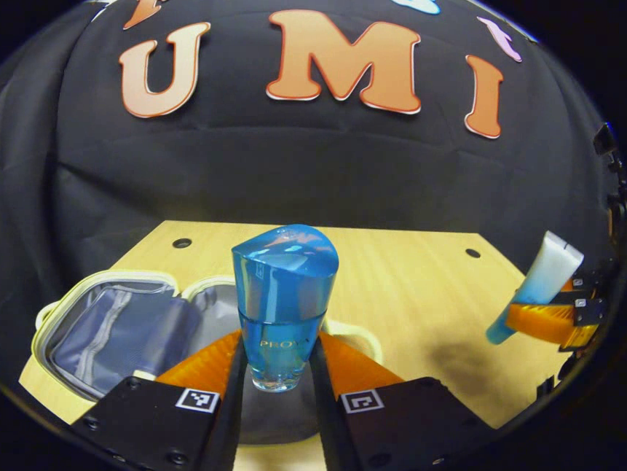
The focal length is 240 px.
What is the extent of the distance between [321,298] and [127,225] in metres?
0.834

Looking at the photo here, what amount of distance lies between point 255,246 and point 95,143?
80.2cm

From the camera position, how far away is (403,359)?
30.3 centimetres

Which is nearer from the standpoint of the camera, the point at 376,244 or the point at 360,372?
the point at 360,372

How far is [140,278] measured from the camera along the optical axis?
1.104 ft

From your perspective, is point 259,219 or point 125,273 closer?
point 125,273

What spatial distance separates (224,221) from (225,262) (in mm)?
202

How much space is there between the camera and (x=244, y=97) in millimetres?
430

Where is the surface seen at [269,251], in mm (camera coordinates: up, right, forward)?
(-7, -16, 81)

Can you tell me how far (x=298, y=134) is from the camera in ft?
1.652

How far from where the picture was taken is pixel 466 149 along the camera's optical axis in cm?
51.4

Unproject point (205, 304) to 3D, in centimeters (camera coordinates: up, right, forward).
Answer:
(-13.6, -18.0, 34.7)

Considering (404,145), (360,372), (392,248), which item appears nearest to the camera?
(360,372)

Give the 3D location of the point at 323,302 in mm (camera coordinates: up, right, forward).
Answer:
(-33, 5, 96)

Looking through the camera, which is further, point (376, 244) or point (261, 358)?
point (376, 244)

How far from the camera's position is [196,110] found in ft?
1.425

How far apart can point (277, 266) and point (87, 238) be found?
91.1 centimetres

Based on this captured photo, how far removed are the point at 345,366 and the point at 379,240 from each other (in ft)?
1.867

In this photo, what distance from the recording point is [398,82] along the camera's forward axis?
16.32 inches

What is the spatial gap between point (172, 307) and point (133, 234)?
571 mm

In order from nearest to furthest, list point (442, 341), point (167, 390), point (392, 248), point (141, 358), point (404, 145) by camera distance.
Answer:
point (167, 390)
point (141, 358)
point (442, 341)
point (404, 145)
point (392, 248)

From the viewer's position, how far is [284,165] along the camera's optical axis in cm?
55.3

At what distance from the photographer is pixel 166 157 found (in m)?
0.503
